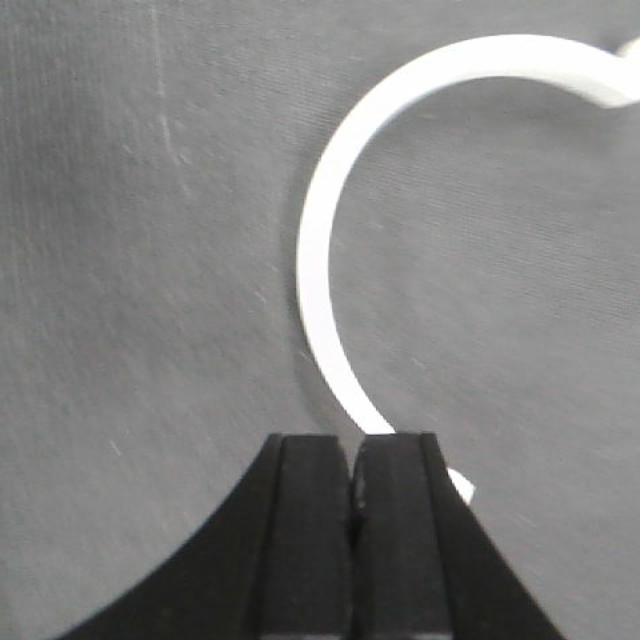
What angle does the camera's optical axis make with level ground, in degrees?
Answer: around 84 deg
